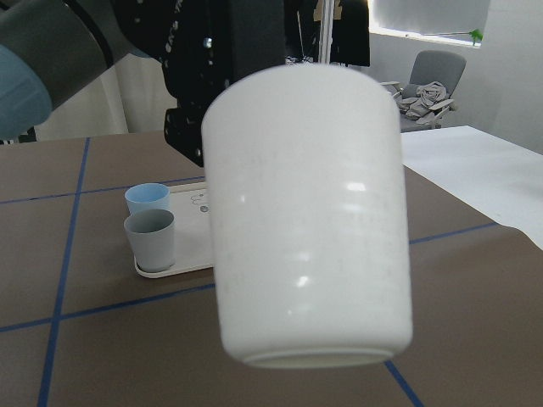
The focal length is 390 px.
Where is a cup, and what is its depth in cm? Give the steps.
Location: (149, 228)
Opposite edges: (149, 209), (149, 271)
Size in the image = 271 − 209 = 62 px
Actual size ≈ 10.1 cm
Depth = focal length × actual size / size in the image = 390 × 10.1 / 62 = 63.5 cm
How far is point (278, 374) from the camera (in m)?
0.472
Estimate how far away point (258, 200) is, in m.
0.133
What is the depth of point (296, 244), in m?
0.126
